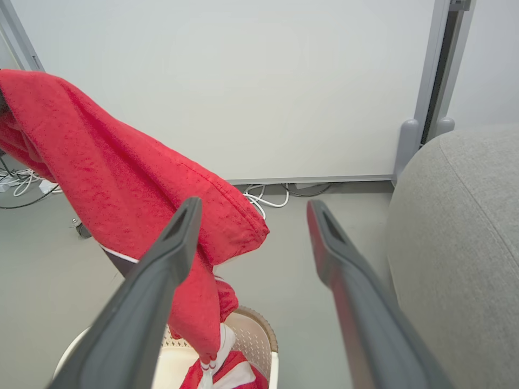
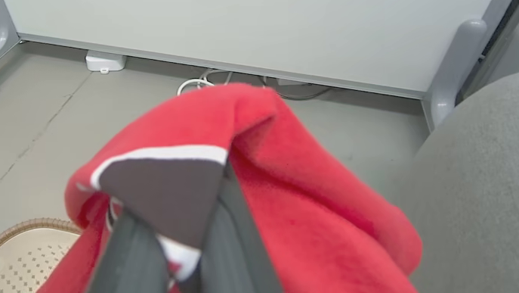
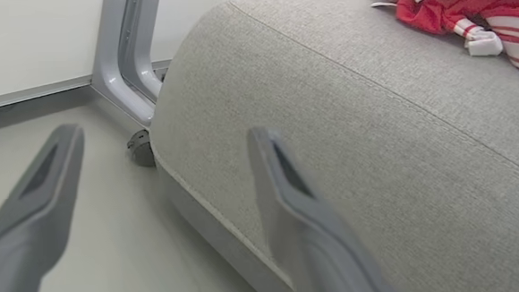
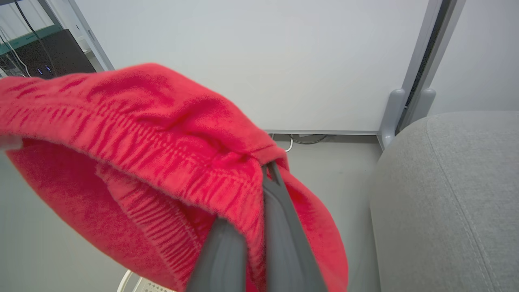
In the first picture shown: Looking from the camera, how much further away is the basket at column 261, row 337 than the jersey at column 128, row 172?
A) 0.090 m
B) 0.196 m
B)
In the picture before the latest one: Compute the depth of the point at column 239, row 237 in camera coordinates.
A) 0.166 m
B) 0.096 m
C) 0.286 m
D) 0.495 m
D)
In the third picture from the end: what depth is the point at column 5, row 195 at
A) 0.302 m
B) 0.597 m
B)
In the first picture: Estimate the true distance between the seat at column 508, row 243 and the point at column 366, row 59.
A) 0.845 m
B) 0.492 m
B)
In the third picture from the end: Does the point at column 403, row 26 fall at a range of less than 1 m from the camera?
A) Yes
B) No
A)
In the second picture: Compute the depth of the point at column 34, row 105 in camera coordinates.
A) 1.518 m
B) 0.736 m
B)
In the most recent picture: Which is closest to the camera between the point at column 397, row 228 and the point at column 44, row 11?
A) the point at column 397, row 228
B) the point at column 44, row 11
A)
